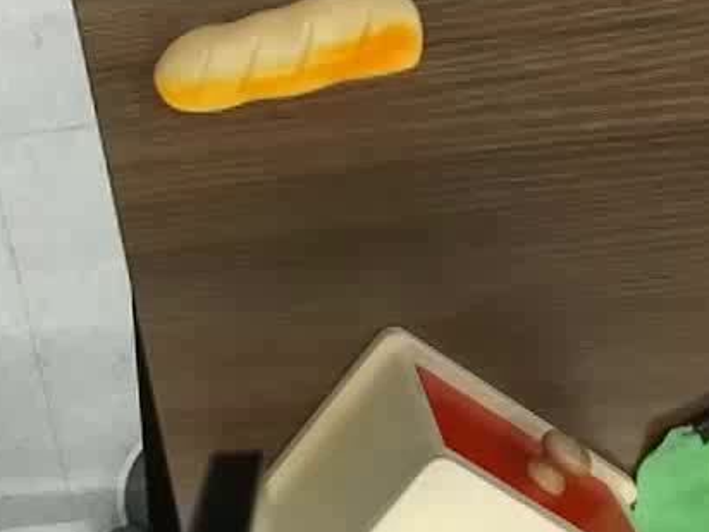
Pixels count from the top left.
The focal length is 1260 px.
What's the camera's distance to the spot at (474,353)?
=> approximately 556 mm
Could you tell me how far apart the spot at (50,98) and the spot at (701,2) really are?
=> approximately 931 mm
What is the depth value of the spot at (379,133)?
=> approximately 512 mm
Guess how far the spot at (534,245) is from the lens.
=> approximately 535 mm
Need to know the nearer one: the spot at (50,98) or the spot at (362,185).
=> the spot at (362,185)
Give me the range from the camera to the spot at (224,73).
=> approximately 492 mm
